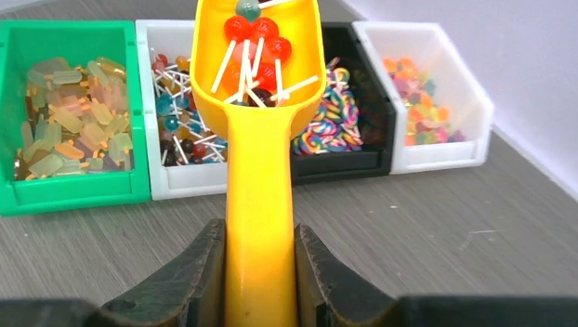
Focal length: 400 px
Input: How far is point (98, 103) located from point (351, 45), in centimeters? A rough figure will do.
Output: 28 centimeters
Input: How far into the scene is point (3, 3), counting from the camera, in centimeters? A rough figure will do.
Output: 53 centimeters
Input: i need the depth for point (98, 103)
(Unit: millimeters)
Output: 407 millimeters
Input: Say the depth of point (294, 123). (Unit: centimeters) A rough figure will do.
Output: 16 centimeters
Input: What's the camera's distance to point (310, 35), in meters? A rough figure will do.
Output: 0.20 meters
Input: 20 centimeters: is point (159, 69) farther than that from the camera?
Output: yes
